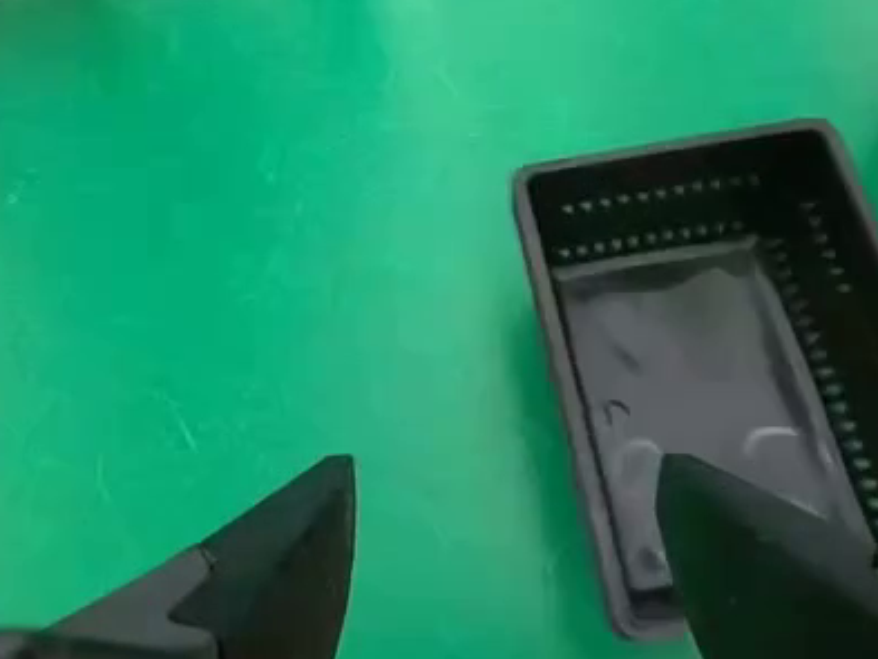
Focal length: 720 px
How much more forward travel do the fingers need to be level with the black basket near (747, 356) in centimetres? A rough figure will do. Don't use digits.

seventeen centimetres

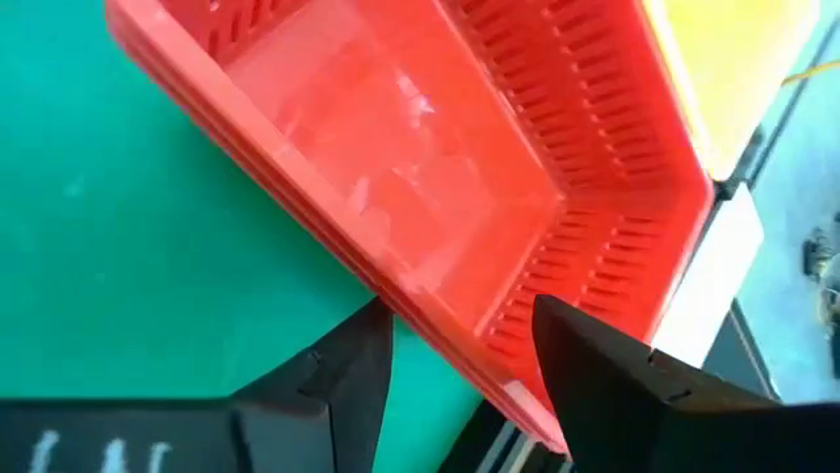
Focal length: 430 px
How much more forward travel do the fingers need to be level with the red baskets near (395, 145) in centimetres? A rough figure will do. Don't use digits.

seven centimetres

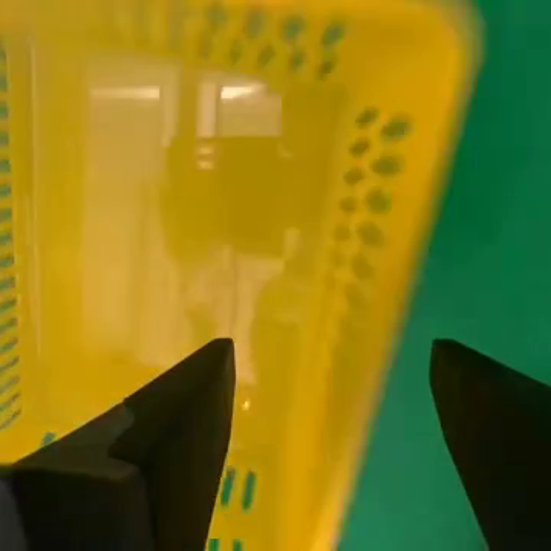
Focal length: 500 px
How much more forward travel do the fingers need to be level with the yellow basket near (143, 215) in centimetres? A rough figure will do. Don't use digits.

five centimetres

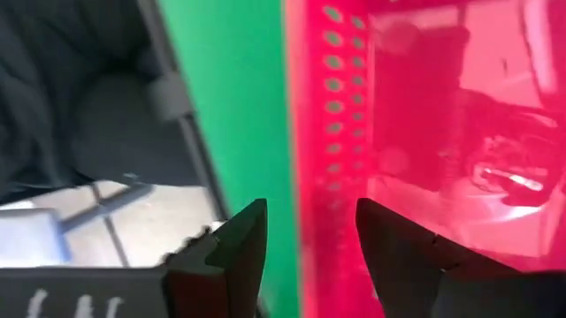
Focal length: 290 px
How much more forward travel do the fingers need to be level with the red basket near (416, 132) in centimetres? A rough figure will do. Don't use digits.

three centimetres

